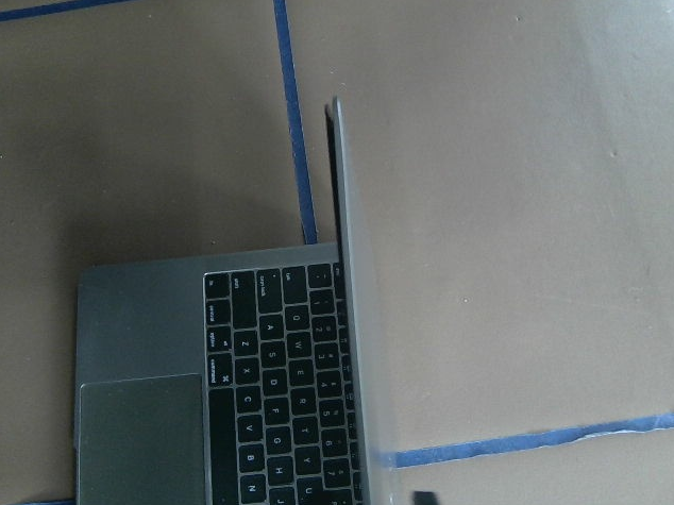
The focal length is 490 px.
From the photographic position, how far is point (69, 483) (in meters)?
0.34

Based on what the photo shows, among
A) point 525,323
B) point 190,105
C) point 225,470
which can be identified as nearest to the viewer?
point 225,470

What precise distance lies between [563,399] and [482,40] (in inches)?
11.28

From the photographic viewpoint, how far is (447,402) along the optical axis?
0.34 metres

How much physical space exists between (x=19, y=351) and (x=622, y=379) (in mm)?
433

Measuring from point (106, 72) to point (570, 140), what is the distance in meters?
0.38

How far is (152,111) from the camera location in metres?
0.40

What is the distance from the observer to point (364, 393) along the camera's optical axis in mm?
139

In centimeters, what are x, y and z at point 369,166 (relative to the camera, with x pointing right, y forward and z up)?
(2.5, 38.6, 6.7)

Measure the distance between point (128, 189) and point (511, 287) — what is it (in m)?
0.30

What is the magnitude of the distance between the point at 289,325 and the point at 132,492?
0.15 meters

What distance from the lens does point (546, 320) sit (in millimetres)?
353

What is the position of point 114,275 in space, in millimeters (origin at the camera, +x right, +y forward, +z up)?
(-167, 371, -18)

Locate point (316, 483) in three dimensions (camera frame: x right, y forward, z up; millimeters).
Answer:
(-14, 327, -153)

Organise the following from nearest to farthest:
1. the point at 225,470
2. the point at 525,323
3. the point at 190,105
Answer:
the point at 225,470, the point at 525,323, the point at 190,105

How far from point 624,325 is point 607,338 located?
16 millimetres

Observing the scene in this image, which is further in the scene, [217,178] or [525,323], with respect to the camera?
[217,178]

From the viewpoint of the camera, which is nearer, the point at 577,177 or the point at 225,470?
the point at 225,470

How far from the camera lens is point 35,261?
1.243ft

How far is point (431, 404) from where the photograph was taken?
1.127 feet

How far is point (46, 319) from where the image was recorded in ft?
1.21

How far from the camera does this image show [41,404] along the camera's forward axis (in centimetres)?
35.4

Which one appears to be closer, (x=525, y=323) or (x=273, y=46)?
(x=525, y=323)
